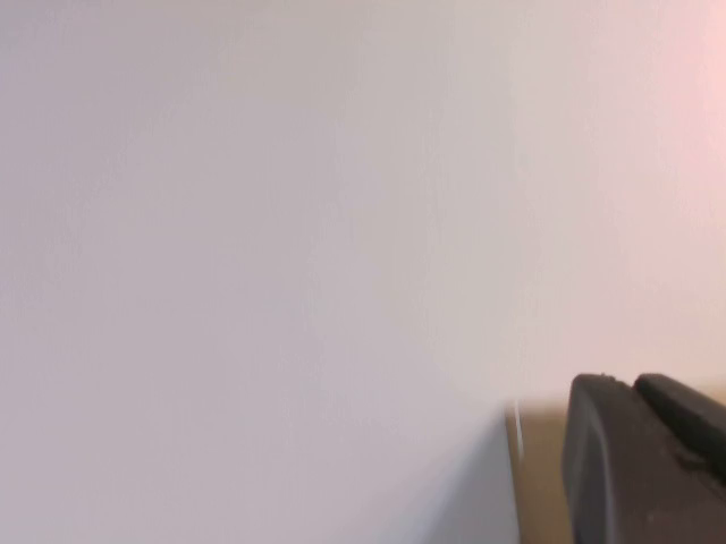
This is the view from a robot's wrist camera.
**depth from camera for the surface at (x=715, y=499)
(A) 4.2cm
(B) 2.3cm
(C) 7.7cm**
C

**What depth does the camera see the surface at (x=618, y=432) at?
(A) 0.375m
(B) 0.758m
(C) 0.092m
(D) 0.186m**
C

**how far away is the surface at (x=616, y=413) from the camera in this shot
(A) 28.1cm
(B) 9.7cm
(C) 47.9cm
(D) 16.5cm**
B

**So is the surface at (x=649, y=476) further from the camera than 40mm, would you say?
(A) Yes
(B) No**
A

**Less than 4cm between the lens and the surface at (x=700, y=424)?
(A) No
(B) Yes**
A

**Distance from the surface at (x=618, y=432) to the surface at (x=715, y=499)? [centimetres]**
1.7cm

